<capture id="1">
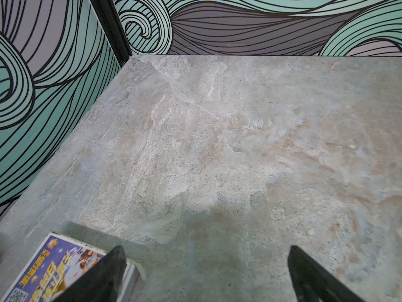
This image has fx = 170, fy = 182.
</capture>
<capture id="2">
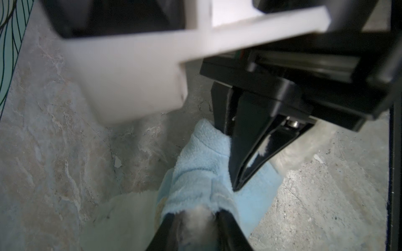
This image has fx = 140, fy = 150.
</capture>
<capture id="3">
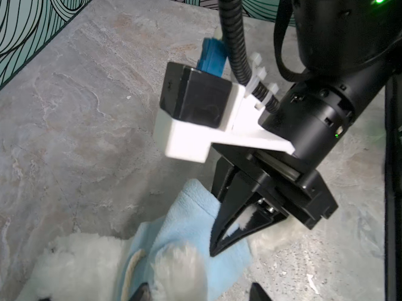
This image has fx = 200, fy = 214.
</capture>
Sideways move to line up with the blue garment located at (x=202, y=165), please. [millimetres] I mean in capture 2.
right: 4 mm
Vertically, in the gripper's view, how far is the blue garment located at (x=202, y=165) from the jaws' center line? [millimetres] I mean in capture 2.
up: 21 mm
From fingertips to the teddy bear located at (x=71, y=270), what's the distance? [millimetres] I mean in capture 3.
about 131 mm
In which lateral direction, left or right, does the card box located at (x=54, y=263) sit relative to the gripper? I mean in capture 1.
left
